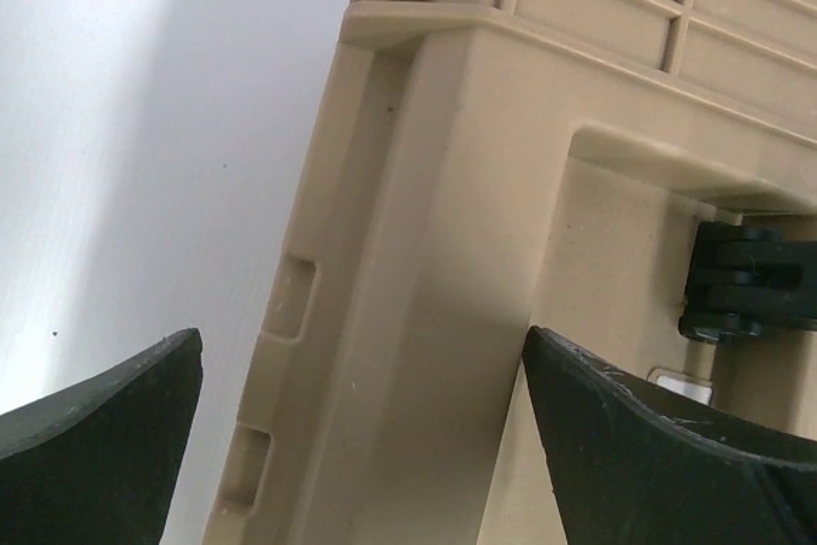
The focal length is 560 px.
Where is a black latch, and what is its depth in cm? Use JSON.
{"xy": [752, 280], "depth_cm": 13.9}
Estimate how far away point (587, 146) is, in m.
0.138
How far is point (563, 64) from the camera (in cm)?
12.5
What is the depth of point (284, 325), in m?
0.146
